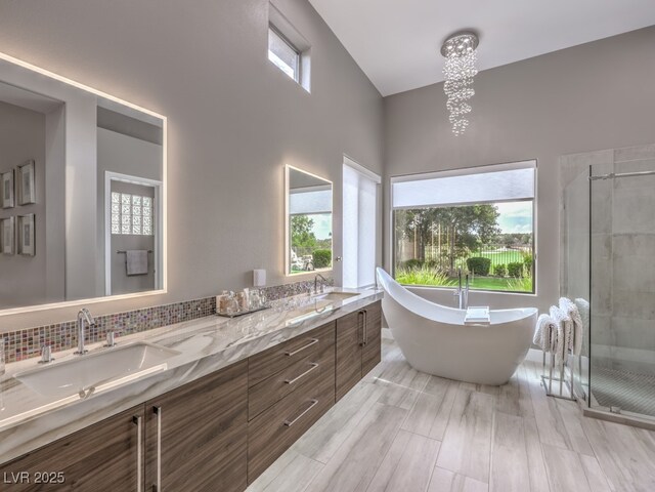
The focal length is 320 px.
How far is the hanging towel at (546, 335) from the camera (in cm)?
280.7
